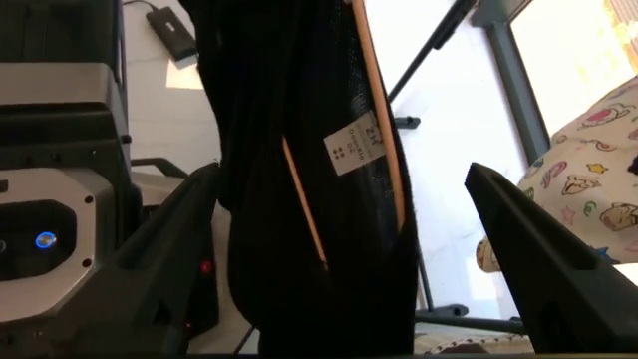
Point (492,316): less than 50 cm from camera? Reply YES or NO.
NO
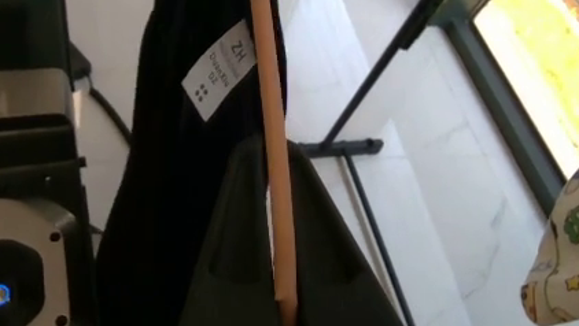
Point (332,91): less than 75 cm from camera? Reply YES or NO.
NO
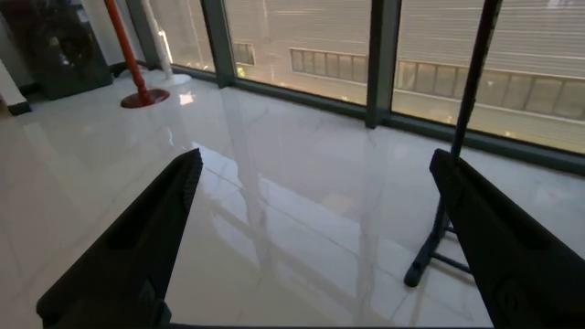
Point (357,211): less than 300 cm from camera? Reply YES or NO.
YES
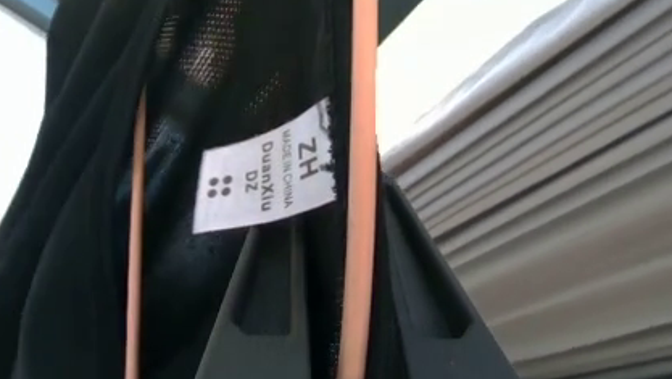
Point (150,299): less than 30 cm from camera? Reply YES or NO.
YES
